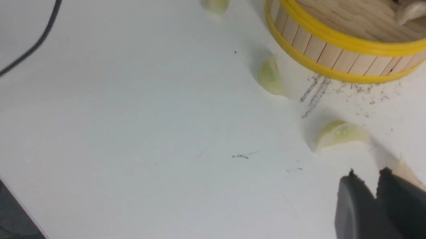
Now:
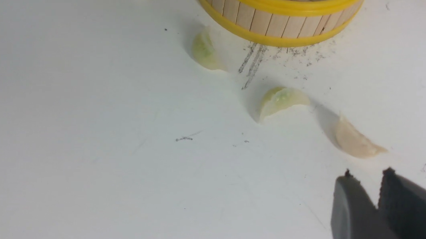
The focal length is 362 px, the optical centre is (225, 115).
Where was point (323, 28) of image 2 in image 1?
[391, 69]
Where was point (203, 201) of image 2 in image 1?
[252, 220]
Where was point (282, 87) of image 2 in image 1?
[343, 122]
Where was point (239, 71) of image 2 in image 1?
[301, 100]
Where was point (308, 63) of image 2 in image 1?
[372, 102]
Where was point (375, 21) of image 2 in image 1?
out of view
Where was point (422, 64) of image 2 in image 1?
out of view
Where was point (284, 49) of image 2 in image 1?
[348, 84]
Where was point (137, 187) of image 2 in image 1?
[191, 196]
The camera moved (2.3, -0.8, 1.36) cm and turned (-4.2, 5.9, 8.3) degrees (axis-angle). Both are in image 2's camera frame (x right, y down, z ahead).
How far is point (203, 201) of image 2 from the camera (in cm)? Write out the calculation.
Same point in image 1: (252, 220)
Lens distortion: small
Corrected for the turn = (252, 220) rotated by (4.2, -5.9, -8.3) degrees = (227, 189)
Shift in x = 227 - 203 = 24 px
Pixels from centre = 227 - 225 = 2 px
Depth = (focal length * move right - pixels from centre * move ahead) / shift = (362 * 2.3 - 2 * 1.36) / 24 = (832.6 - 2.72) / 24 = 829.88 / 24 = 34.6 cm
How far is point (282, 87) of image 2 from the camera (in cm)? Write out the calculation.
Same point in image 1: (343, 122)
Lens distortion: small
Corrected for the turn = (343, 122) rotated by (4.2, -5.9, -8.3) degrees = (301, 82)
Shift in x = 301 - 282 = 19 px
Pixels from centre = 301 - 225 = 76 px
Depth = (focal length * move right - pixels from centre * move ahead) / shift = (362 * 2.3 - 76 * 1.36) / 19 = (832.6 - 103.36) / 19 = 729.24 / 19 = 38.4 cm
